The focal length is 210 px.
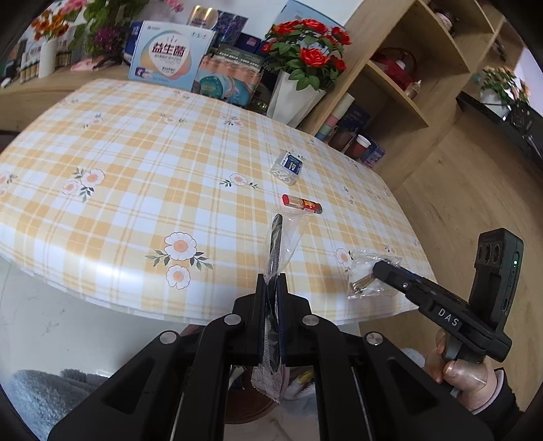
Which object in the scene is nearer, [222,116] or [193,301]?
[193,301]

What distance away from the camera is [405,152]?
0.738m

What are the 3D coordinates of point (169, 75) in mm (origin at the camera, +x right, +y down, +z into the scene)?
(-344, -515, 519)

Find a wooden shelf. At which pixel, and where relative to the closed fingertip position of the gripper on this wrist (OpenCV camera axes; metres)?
(398,91), offset (0.454, -0.505, 0.386)

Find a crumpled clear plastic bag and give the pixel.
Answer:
(365,275)

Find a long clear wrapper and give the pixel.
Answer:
(283, 237)

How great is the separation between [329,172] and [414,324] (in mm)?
709

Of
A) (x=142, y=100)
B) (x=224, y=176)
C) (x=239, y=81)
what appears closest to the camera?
(x=224, y=176)

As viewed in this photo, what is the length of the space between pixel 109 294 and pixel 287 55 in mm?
683

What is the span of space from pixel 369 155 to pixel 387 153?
0.095 m

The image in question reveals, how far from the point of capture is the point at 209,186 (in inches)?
12.06

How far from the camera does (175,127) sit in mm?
362

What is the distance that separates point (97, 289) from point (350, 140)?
0.909 metres

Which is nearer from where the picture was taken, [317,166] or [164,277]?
[164,277]

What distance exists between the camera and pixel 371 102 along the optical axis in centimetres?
85.3

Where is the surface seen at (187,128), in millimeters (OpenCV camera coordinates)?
(-172, -203, 378)

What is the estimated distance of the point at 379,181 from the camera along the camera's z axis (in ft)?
2.520

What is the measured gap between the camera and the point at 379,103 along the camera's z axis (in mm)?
856

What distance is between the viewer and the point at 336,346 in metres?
0.061

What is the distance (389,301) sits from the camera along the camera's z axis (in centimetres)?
34.7
